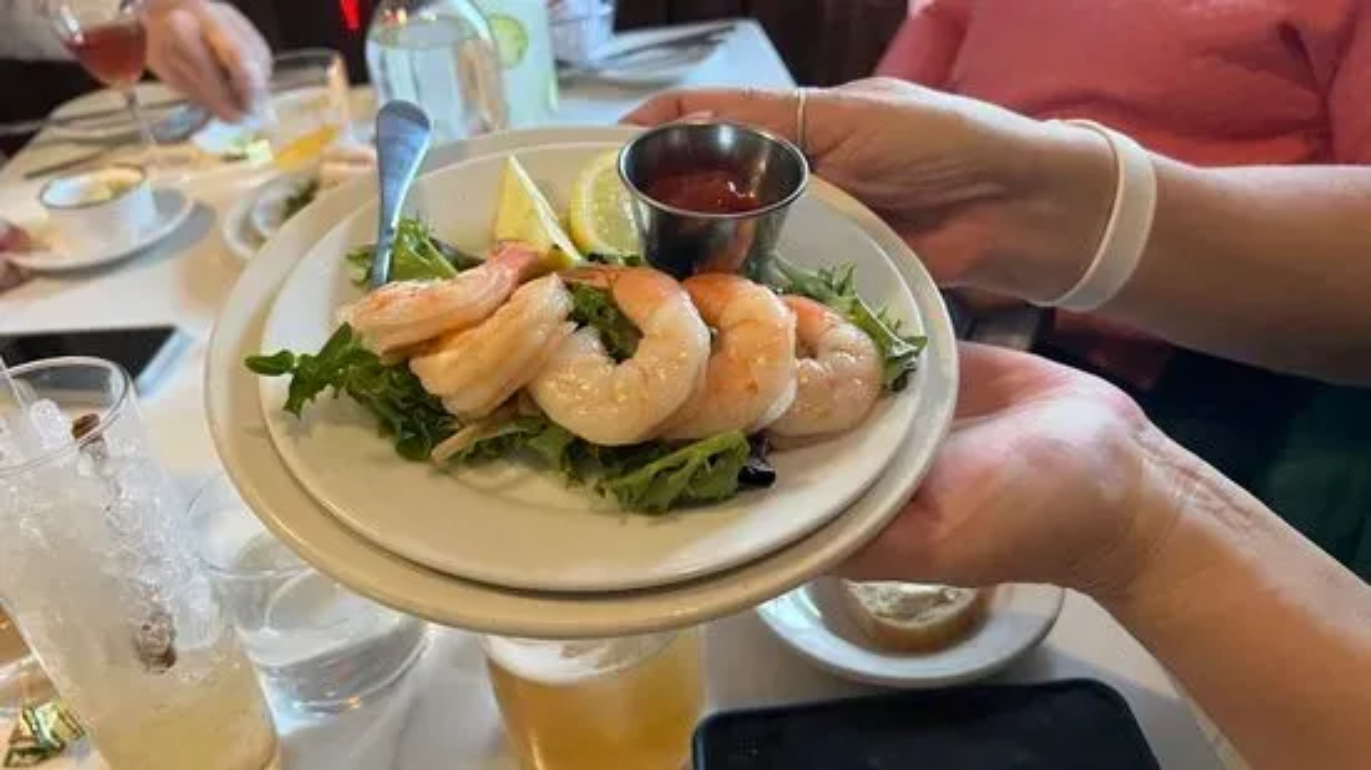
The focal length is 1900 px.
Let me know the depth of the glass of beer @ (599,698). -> Estimated at 64.7 centimeters.
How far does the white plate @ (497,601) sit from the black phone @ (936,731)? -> My estimate is 16.8 centimeters.
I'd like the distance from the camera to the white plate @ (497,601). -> Roughly 58.6 centimeters.
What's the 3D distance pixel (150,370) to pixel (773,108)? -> It comes to 30.5 centimeters.
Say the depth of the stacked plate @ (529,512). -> Maybe 61.6 centimeters.
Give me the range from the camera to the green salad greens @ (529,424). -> Looks like 63.3 centimeters.
